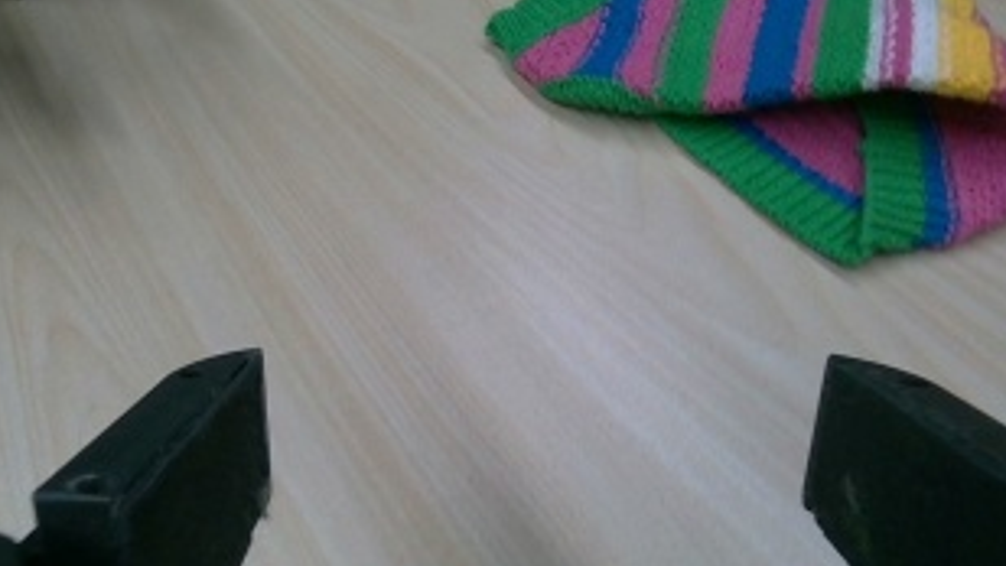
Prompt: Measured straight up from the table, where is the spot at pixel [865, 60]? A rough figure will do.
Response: 3 cm.

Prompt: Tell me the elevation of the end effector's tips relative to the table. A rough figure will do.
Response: 7 cm.

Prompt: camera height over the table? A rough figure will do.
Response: 17 cm.

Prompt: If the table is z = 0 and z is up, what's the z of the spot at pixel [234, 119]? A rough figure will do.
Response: 0 cm.

